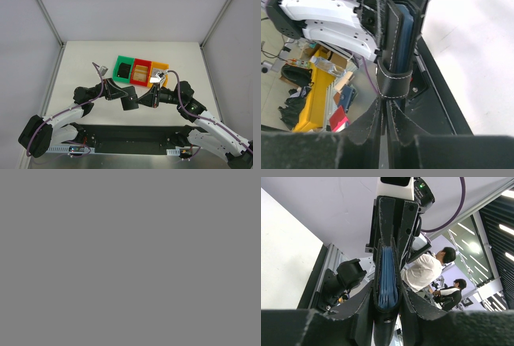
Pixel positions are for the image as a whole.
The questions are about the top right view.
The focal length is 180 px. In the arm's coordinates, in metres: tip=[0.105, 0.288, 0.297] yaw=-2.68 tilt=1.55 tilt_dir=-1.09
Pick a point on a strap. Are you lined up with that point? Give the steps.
Strap: at (394, 85)
Spot straight below the gripper: (507, 160)
Gap right in the image: about 0.023 m (as if seen from straight overhead; perspective puts the point's pixel left of the landing spot)
Gap up in the image: about -0.003 m
Image right, in the arm's axes = (cos(yaw), sin(yaw)) = (cos(-2.68), sin(-2.68)) = (-0.895, -0.445)
Image up, in the arm's axes = (-sin(yaw), cos(yaw)) = (0.445, -0.895)
Move = gap right * image right + gap up * image up = 0.023 * (-0.895, -0.445) + (-0.003) * (0.445, -0.895) = (-0.022, -0.008) m
Target = tip + move = (0.105, 0.288) + (-0.022, -0.008) = (0.083, 0.280) m
Length of the move = sqrt((-0.022)^2 + (-0.008)^2) = 0.023 m
Lined up (within 0.02 m)? 0.023 >= 0.02, so no
